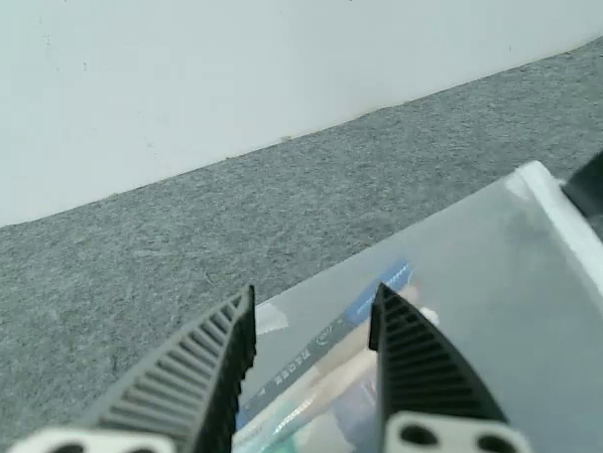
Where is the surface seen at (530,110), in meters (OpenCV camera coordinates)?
(0.244, -0.123, 0.483)

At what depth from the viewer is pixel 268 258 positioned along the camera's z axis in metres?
0.36

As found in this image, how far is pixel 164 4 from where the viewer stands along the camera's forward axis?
38.6 centimetres

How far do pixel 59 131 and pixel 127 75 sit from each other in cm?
8.3

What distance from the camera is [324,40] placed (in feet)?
1.56

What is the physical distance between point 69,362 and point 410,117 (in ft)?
1.32

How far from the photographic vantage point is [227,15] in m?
0.41

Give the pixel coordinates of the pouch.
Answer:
(495,284)

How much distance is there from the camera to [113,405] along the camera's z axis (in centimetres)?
8.2

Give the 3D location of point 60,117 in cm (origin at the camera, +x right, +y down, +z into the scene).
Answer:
(-22.0, -9.9, 40.6)

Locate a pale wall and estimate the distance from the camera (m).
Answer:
[228, 66], 0.446 m

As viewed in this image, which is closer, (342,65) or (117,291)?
(117,291)

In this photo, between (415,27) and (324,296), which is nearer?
(324,296)

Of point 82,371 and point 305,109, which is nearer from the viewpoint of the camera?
point 82,371

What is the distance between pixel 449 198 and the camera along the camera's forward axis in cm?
38.6

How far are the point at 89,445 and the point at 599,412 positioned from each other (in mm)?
244

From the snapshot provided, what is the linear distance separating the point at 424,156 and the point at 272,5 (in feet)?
0.68

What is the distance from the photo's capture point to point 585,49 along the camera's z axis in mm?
576

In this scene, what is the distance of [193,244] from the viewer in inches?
15.03
